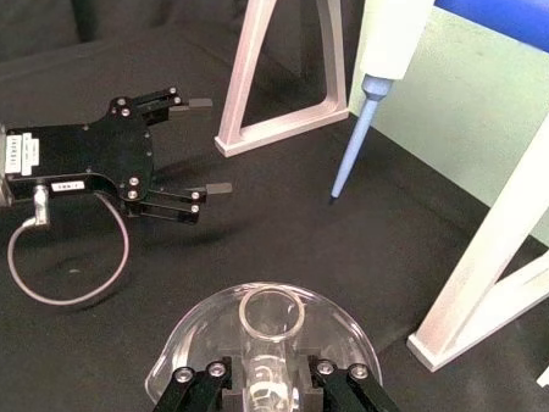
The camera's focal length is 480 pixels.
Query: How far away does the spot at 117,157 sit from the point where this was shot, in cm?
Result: 32 cm
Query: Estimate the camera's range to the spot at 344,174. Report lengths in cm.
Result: 36 cm
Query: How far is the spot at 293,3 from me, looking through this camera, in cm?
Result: 80 cm
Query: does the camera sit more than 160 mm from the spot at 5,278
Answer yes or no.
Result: yes
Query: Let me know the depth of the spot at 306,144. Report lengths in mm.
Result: 528 mm
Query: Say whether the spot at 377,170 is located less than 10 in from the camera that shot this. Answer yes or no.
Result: no
